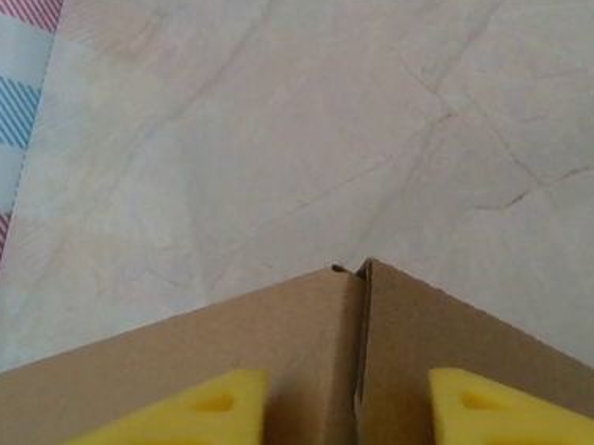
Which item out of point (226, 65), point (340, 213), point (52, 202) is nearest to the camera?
point (340, 213)

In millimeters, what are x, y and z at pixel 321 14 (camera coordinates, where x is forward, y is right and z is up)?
(357, 15, 122)

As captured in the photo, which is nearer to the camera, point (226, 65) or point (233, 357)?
point (233, 357)

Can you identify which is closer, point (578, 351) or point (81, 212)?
point (578, 351)

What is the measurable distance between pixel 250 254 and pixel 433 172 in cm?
13.1

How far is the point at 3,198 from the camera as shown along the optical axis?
804mm

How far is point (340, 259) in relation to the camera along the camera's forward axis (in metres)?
0.298

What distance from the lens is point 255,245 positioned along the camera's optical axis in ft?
1.165

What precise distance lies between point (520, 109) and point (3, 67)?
770 millimetres

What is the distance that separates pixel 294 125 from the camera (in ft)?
1.155

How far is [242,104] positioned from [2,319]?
429 mm

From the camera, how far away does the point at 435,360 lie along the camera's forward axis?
9.8 cm

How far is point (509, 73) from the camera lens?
0.245 metres

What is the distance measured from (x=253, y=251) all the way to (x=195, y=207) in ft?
0.266

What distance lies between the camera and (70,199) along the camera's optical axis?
60.8 cm

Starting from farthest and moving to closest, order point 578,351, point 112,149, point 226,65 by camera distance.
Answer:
point 112,149
point 226,65
point 578,351

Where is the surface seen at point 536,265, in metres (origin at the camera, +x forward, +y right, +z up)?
(0.219, 0.086, -0.016)

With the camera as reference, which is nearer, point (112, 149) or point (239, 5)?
point (239, 5)

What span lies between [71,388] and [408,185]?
168mm

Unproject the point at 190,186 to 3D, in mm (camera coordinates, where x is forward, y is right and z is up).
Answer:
(431, -72, 25)

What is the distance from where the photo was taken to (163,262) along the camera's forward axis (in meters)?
0.434

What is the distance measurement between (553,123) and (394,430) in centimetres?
17.4

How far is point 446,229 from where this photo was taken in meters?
0.254
